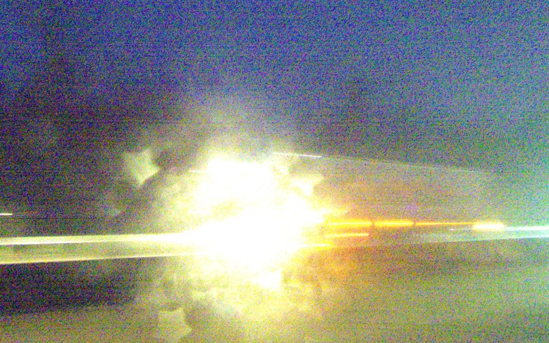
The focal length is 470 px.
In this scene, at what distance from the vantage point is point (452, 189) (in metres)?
26.3

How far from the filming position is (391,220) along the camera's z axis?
23.2 m

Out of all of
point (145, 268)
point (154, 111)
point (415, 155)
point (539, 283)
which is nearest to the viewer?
point (145, 268)

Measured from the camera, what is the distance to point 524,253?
257 inches

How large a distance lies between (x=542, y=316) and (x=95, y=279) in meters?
4.95

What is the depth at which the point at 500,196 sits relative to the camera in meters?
28.9

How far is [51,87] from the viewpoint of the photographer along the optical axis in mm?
30157

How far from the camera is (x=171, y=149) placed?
28.3m

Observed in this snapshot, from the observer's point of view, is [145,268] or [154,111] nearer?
[145,268]

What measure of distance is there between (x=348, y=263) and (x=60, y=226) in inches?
894

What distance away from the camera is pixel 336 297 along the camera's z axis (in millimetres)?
3977

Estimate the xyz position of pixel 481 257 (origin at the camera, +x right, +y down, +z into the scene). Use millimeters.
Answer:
(2522, 1016, 6053)

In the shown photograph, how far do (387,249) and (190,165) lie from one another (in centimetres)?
2364

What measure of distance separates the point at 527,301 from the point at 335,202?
1555cm

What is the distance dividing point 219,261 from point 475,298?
2.71m

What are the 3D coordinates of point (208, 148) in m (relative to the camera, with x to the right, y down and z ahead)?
(-4.08, -1.39, 29.14)

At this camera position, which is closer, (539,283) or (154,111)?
(539,283)

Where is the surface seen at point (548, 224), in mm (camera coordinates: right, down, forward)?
(4476, 848, 8261)

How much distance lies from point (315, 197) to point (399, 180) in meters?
5.24

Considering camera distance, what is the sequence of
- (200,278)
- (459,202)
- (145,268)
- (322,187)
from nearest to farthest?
(200,278), (145,268), (322,187), (459,202)

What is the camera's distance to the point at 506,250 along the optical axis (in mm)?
6893

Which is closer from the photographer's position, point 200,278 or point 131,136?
point 200,278

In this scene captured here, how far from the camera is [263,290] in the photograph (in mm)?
3541
